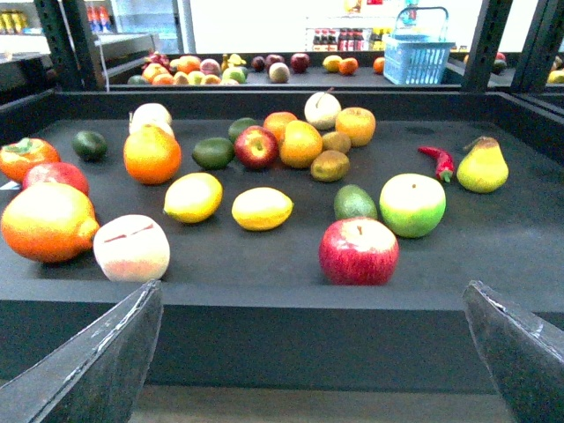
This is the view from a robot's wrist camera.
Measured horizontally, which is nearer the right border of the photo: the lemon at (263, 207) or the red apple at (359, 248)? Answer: the red apple
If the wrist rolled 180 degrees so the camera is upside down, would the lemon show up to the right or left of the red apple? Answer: right
